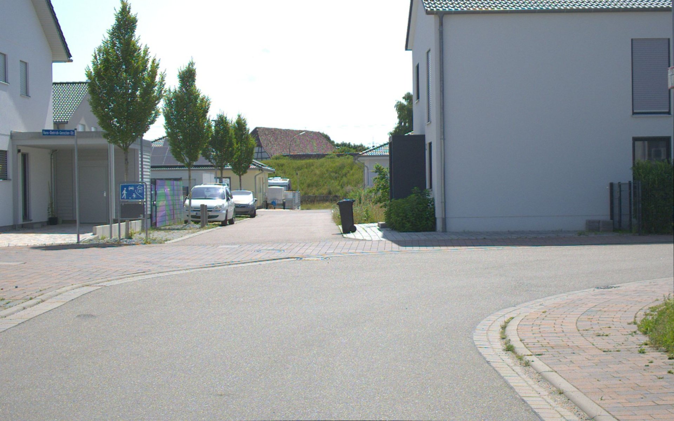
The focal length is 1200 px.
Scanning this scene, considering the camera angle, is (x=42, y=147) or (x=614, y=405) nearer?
(x=614, y=405)

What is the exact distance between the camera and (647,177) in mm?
30375

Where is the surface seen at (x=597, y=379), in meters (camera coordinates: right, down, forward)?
(2.14, 1.40, 9.78)

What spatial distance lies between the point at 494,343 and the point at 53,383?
472cm

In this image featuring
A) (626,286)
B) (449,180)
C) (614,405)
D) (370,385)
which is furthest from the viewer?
(449,180)

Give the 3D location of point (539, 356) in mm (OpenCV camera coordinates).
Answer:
(1889, 1376, 11095)

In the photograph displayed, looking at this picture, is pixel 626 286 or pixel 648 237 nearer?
pixel 626 286

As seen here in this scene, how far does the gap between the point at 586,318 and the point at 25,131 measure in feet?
85.8

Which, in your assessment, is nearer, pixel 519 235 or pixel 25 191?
pixel 519 235

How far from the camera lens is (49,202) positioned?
131ft

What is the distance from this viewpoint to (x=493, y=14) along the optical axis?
32.8 meters

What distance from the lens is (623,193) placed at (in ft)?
108

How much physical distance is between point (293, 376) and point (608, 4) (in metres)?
25.1

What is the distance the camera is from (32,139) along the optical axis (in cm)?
3706

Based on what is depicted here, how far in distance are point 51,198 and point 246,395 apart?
32.6 m

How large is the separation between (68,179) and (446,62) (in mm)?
15692

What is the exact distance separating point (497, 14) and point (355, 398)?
2516 centimetres

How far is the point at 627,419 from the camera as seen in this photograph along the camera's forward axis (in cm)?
810

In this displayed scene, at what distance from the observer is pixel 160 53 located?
32838mm

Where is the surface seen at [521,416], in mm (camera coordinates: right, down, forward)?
(1273, 1428, 8197)

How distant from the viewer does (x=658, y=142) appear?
108ft

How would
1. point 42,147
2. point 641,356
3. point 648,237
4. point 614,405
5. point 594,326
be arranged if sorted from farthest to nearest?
point 42,147, point 648,237, point 594,326, point 641,356, point 614,405

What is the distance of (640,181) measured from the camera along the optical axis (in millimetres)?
32885
